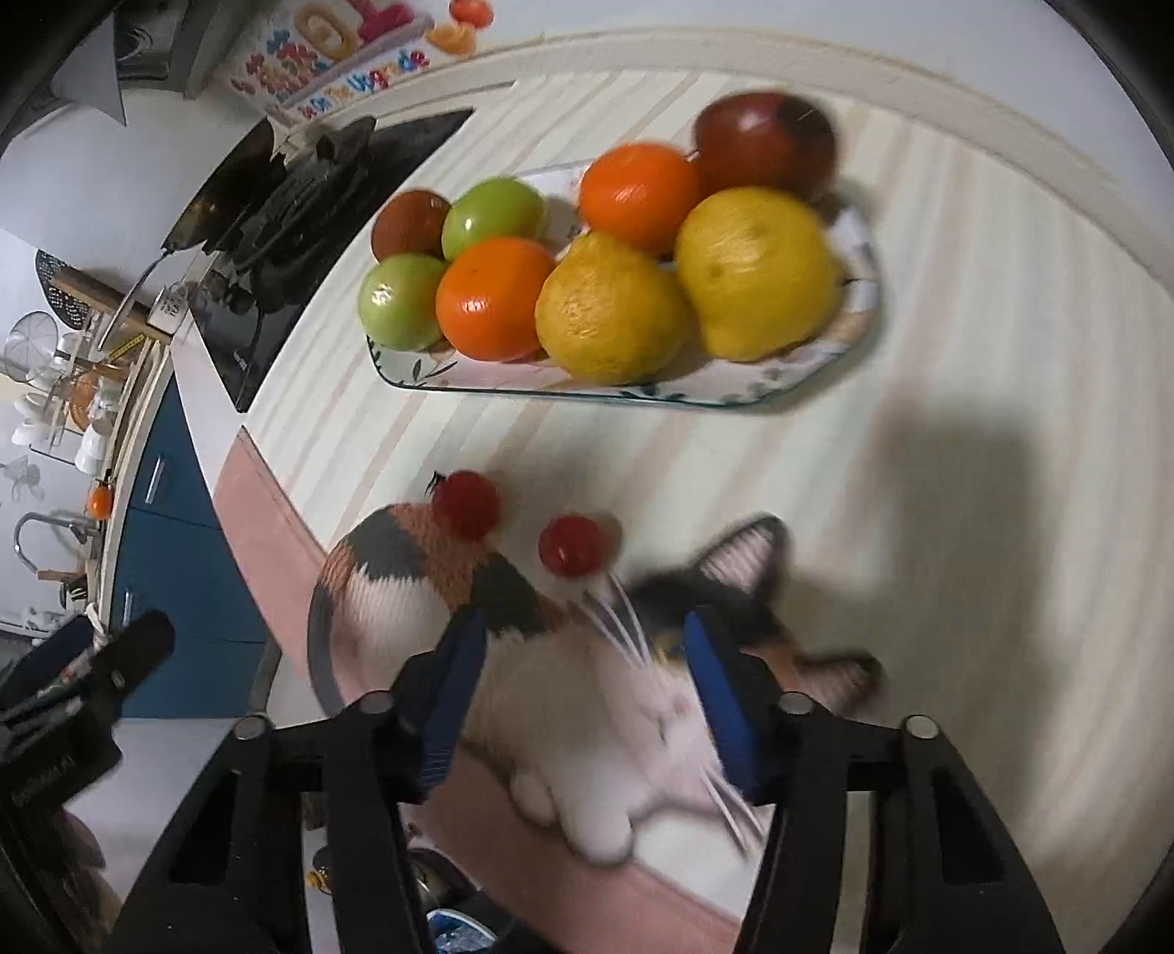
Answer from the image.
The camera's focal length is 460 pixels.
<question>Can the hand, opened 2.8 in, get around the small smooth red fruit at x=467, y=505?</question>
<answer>Yep</answer>
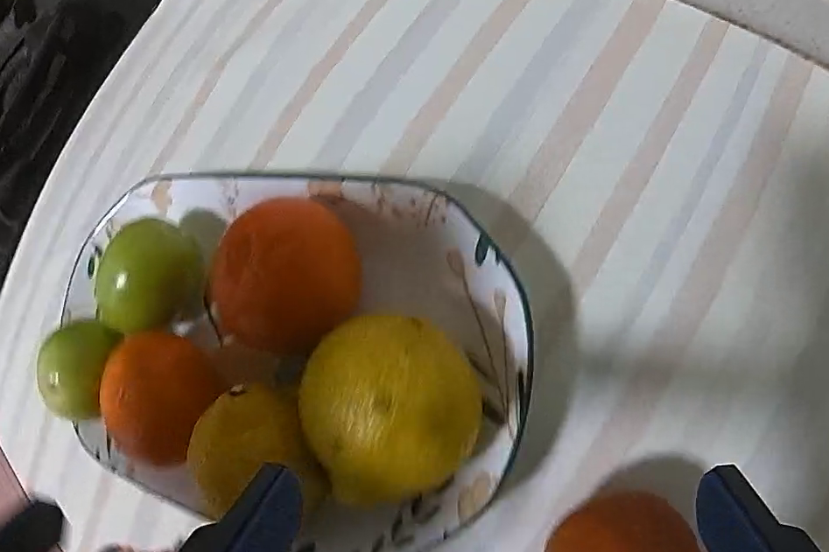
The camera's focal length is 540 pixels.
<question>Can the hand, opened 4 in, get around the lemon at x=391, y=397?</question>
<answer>Yep</answer>
